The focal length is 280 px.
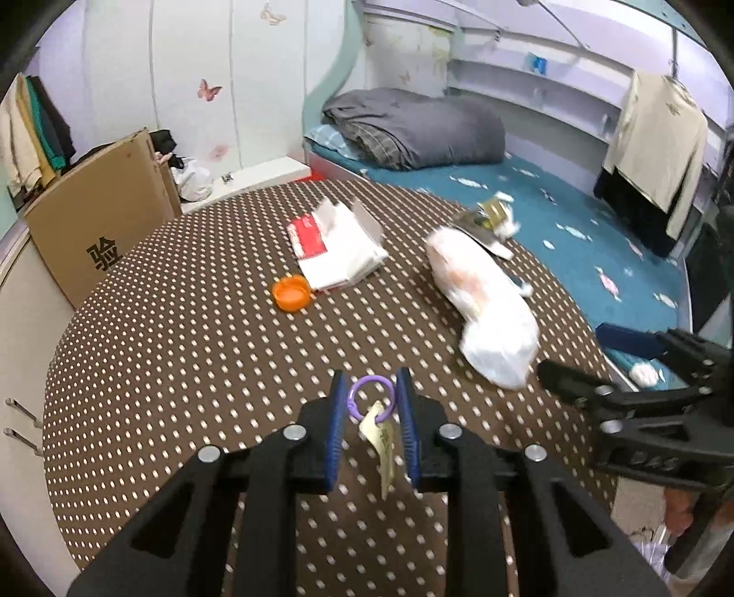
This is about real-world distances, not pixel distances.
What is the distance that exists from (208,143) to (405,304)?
1457 mm

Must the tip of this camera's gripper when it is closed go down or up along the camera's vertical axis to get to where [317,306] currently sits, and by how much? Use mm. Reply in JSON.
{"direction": "up", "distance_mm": 35}

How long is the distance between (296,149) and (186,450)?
5.408 ft

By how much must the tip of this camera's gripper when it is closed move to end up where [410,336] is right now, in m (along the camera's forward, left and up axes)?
(0.073, -0.029, 0.013)

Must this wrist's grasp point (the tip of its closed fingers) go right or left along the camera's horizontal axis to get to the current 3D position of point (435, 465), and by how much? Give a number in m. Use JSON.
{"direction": "right", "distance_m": 0.017}

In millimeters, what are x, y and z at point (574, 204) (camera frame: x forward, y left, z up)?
(1092, -1040, 520)

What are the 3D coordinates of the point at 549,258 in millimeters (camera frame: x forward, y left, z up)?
(745, -558, 150)

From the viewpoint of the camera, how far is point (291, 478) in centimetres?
6.0

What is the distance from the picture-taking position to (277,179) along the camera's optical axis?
118.3 centimetres

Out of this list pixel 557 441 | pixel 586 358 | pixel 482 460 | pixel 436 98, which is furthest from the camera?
pixel 436 98

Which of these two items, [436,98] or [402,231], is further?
[436,98]

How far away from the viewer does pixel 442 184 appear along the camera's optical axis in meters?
1.058

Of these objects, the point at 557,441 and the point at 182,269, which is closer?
the point at 557,441

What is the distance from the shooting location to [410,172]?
1116mm

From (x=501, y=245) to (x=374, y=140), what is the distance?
98.6 cm

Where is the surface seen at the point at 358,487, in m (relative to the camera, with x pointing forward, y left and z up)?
(0.132, 0.007, -0.100)

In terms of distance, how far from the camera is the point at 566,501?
0.141 feet

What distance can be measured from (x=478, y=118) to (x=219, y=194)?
133.4cm

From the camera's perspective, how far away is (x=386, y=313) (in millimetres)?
218

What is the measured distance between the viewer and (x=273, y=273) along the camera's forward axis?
0.247m

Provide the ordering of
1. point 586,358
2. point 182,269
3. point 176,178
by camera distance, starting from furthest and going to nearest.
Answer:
point 176,178, point 182,269, point 586,358

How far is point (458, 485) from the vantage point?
0.179 feet

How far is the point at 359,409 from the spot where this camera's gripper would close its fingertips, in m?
0.045

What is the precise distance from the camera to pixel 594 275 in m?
0.701

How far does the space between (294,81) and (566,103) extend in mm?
1555

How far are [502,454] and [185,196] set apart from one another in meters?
1.393
